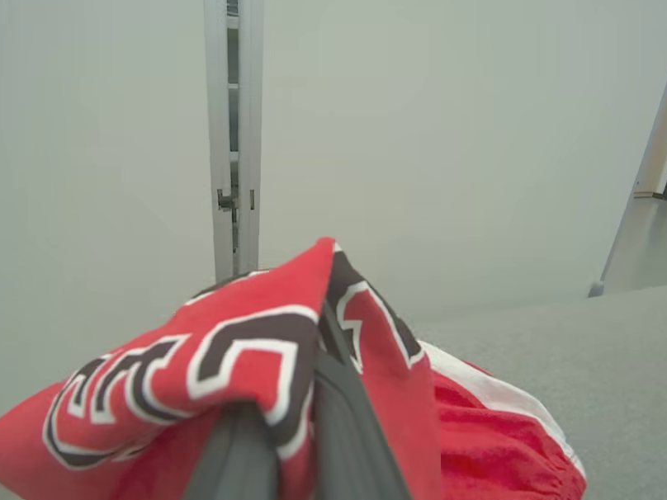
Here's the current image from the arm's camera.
Say which is more distant from the camera: pixel (637, 260) or the grey upright post at (251, 120). -> pixel (637, 260)
Depth of pixel (332, 137) from the viewer? -> 0.714 m
Which is the more distant of pixel (378, 233) and pixel (58, 327)? -> pixel (378, 233)
The grey upright post at (251, 120) and pixel (657, 4): distance? -> 0.874 m
What's the distance to pixel (657, 4) from the camera position? -> 0.891 m
